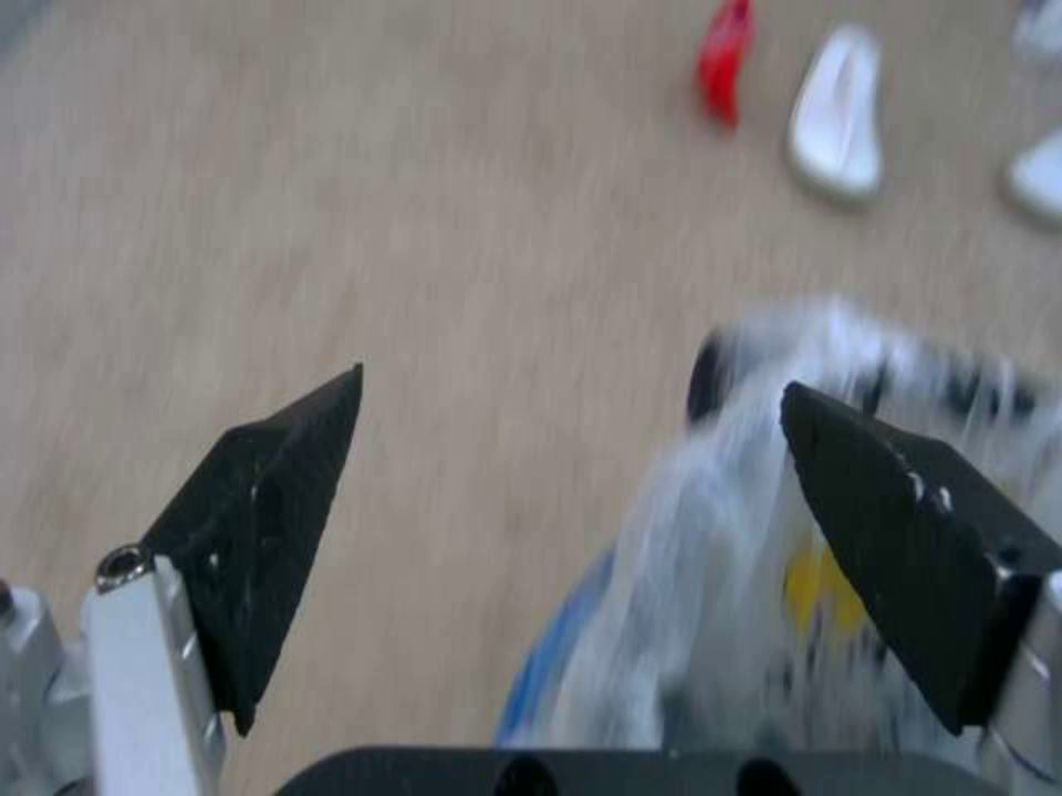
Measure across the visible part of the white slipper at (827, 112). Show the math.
Physical size ≈ 9.4 cm
Edge pixels: (792, 112), (875, 112)
Apparent size = 875 - 792 = 83 px
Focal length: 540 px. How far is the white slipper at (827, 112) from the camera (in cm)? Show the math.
Distance = focal length * physical size / apparent size = 540 * 9.4 / 83 = 61.2 cm
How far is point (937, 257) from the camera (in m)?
0.581
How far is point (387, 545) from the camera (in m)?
0.413
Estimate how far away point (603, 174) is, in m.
0.590
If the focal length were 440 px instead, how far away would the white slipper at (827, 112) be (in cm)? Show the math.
Distance = focal length * physical size / apparent size = 440 * 9.4 / 83 = 49.8 cm
